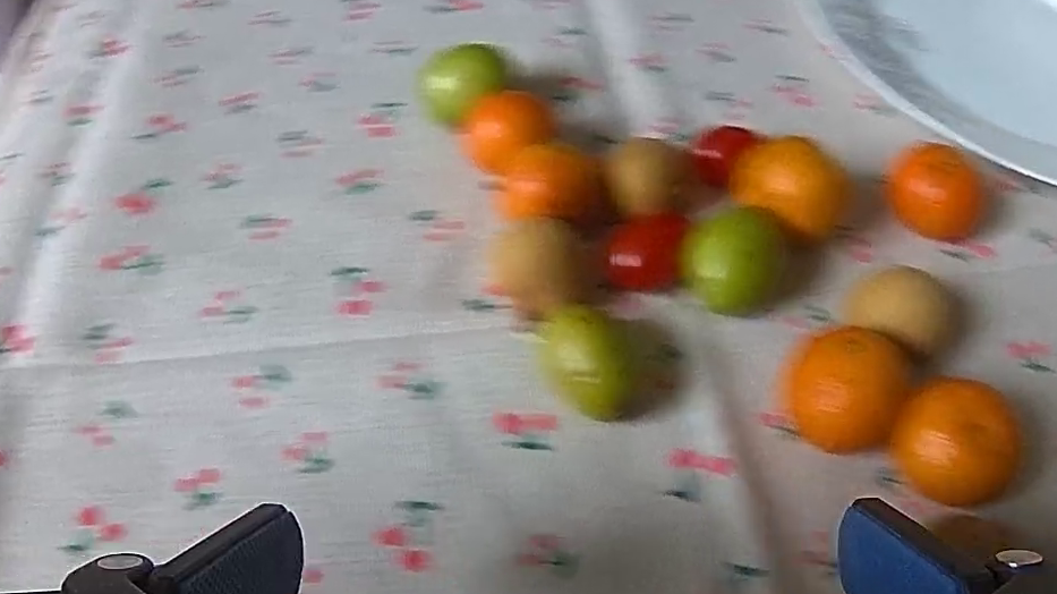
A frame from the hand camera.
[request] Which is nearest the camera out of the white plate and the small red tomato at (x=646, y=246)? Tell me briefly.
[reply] The small red tomato is nearer the lens.
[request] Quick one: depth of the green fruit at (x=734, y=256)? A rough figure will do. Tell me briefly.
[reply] Looks like 22 centimeters.
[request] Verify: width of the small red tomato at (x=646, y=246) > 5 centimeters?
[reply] no
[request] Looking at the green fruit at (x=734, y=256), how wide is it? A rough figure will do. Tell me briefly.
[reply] Approximately 3 centimeters.
